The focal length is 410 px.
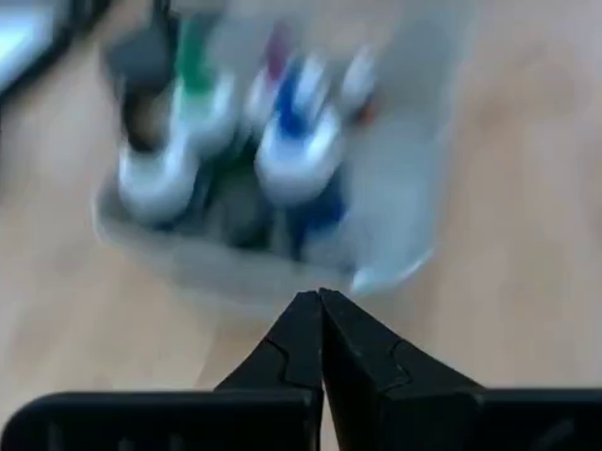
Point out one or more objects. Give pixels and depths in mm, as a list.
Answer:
- tray [247,271]: 148 mm

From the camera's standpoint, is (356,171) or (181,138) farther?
(356,171)

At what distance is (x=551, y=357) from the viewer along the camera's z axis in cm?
18.3

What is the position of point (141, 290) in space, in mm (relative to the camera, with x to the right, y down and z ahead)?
(-93, 38, 231)

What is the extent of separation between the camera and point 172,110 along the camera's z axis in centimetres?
15.9

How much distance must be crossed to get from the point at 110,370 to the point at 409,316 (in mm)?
154

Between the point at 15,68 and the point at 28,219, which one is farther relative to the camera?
the point at 15,68

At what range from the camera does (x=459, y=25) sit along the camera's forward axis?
358mm

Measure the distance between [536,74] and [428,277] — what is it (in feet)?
0.635

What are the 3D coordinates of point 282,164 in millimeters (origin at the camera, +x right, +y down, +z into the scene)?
(-6, -20, 136)

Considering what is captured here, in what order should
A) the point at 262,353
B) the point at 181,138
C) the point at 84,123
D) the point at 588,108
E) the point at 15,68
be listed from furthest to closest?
the point at 15,68 → the point at 84,123 → the point at 588,108 → the point at 181,138 → the point at 262,353

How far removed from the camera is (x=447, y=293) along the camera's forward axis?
8.16 inches

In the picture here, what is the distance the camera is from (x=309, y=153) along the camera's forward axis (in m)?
0.137

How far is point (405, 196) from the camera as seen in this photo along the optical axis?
0.248 m

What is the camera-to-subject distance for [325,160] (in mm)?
139

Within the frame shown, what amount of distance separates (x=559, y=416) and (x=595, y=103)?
310mm

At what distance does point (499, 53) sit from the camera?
1.069 feet

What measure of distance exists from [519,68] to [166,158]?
28.4cm
